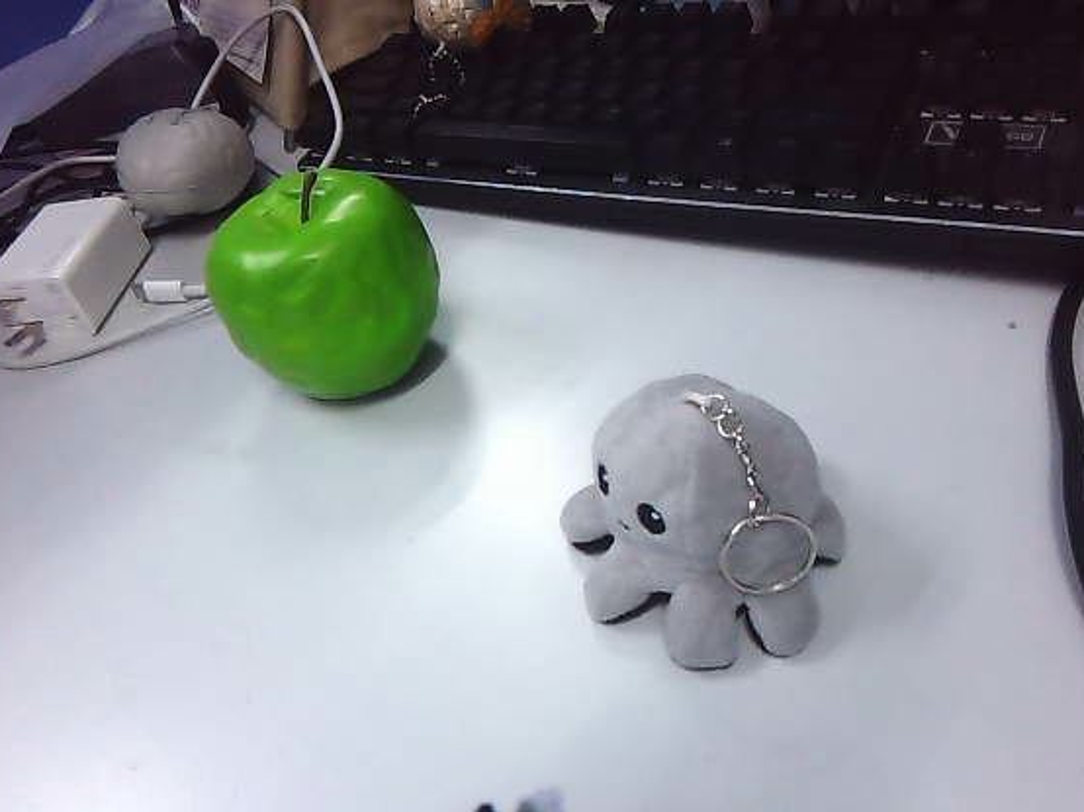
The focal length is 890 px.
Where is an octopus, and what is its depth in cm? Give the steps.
Pixel: (699, 517)
Edges: (664, 625), (764, 402)
Apparent size = sqrt((764 - 664)^2 + (625 - 402)^2) = 244 px
True size ≈ 6.7 cm
Depth = focal length * true size / apparent size = 890 * 6.7 / 244 = 24.4 cm
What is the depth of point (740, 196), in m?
0.359
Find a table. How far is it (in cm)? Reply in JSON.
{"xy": [245, 646], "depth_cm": 27.2}
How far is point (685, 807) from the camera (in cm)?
21.8
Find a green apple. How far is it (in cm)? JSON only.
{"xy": [325, 284], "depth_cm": 29.9}
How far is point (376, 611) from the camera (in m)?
0.274
